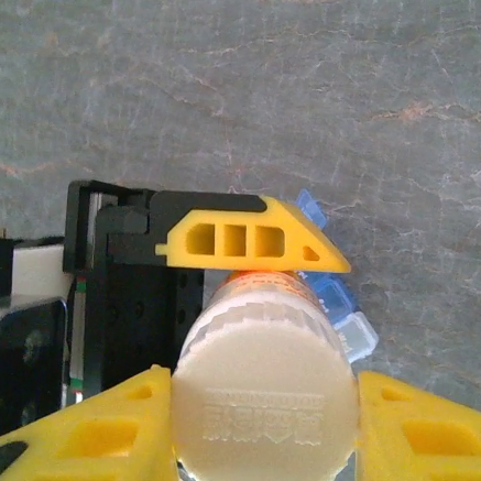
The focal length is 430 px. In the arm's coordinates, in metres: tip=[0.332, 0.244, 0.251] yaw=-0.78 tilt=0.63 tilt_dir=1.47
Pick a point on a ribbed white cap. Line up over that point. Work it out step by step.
Ribbed white cap: at (264, 407)
Where the gripper would land: (272, 394)
Gap right in the picture ~ 0.001 m
Gap up in the picture ~ 0.000 m
Picture right, in the arm's axes = (cos(yaw), sin(yaw)) = (cos(-0.78), sin(-0.78)) = (0.711, -0.703)
Picture up, in the arm's axes = (-sin(yaw), cos(yaw)) = (0.703, 0.711)
Move = gap right * picture right + gap up * picture up = 0.001 * (0.711, -0.703) + 0.000 * (0.703, 0.711) = (0.001, -0.001) m
Goal = tip + move = (0.332, 0.244) + (0.001, -0.001) = (0.333, 0.243) m
Distance to move = sqrt(0.001**2 + (-0.001)**2) = 0.001 m
Already lined up (within 0.02 m)? 0.001 < 0.02, so yes
